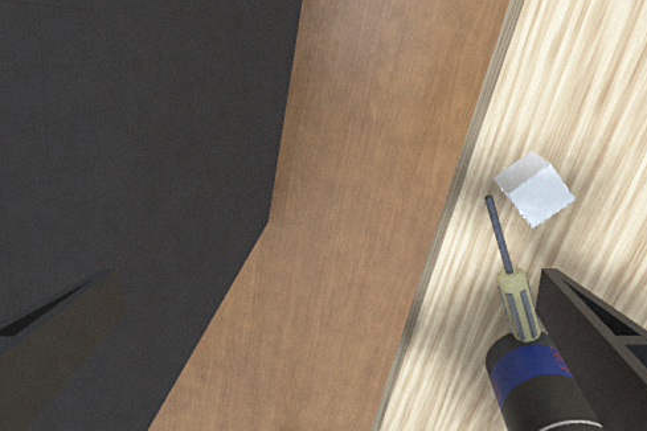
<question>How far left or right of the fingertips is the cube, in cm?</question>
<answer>right: 9.8 cm</answer>
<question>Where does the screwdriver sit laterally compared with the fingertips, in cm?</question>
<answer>right: 9.9 cm</answer>
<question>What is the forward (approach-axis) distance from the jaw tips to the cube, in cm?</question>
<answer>about 11.6 cm</answer>
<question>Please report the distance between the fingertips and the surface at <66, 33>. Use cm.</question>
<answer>about 28.5 cm</answer>
